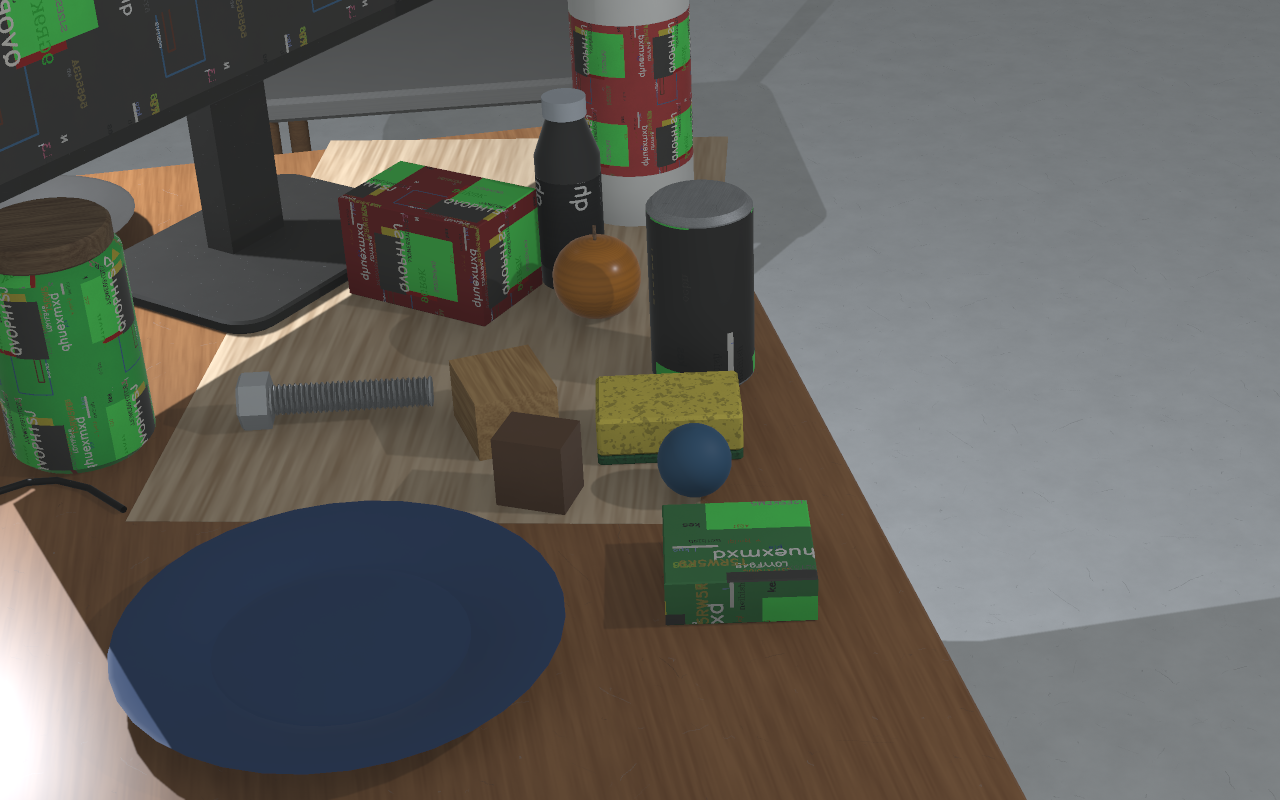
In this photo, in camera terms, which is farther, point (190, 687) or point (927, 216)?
point (927, 216)

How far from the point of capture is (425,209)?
1305 millimetres

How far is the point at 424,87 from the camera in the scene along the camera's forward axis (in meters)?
2.35

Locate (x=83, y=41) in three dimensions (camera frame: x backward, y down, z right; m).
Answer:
(-1.226, -0.227, -0.352)

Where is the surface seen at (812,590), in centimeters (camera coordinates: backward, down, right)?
(-100.1, 9.8, 8.9)

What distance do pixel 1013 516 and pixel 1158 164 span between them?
1.11 metres

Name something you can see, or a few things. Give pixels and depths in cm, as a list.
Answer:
- box (739, 563): 101.1 cm

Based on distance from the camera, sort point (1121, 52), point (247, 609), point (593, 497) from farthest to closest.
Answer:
point (1121, 52) → point (593, 497) → point (247, 609)

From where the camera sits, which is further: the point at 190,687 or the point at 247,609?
the point at 247,609

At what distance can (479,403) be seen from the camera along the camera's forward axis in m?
1.14

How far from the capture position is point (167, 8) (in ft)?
4.20

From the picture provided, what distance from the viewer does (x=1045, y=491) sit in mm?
2359

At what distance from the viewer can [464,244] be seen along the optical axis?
1.29 m

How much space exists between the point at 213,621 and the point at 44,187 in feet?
2.01

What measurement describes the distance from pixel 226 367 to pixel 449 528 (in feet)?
0.91

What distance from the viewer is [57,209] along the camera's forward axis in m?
1.15

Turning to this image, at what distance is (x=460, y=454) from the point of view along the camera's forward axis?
3.837 ft

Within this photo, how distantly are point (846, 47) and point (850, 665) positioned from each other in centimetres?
290.8
